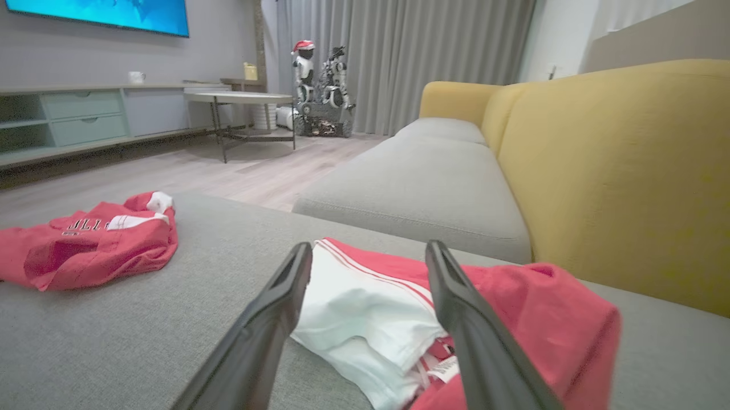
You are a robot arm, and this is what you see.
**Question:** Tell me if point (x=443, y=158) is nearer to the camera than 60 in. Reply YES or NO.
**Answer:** YES.

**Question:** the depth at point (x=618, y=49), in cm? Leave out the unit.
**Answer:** 107.2

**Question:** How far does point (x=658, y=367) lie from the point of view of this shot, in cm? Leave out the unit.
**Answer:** 24.4

